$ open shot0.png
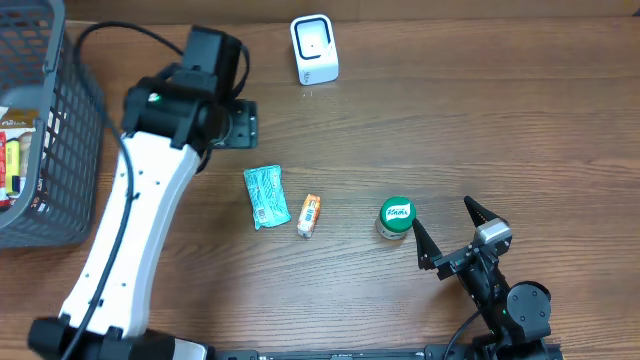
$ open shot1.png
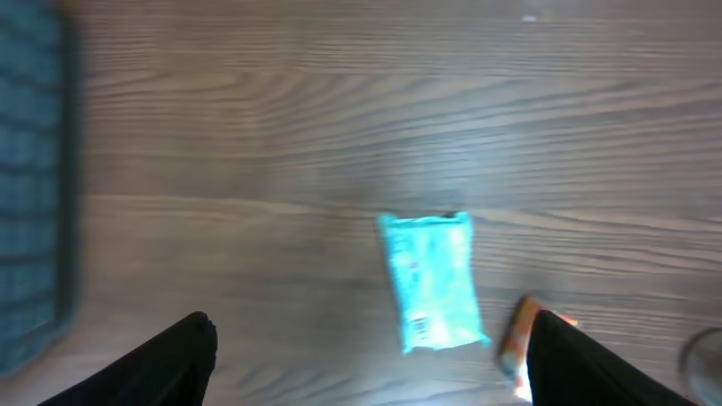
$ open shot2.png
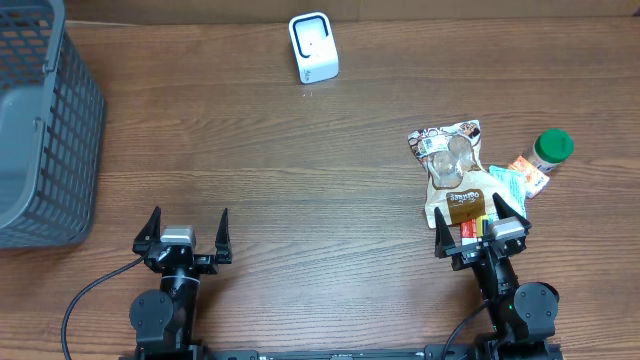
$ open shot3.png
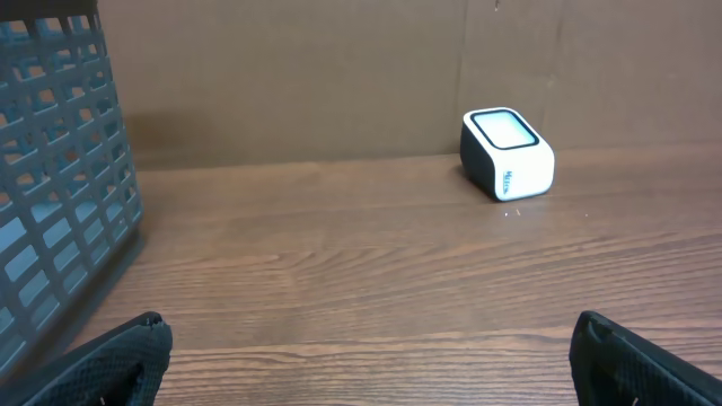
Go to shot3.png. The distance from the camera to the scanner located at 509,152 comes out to 46.3 centimetres.
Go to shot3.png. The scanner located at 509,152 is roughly 11.7 centimetres across.
